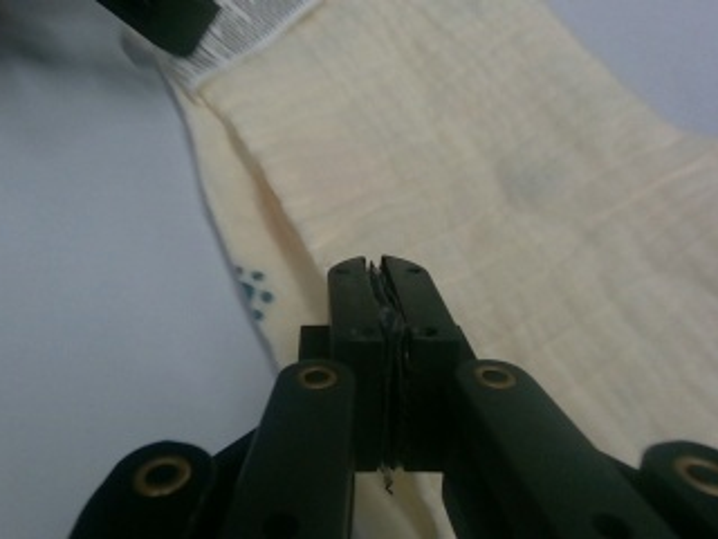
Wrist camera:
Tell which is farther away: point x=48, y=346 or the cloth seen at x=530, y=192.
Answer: The cloth seen at x=530, y=192.
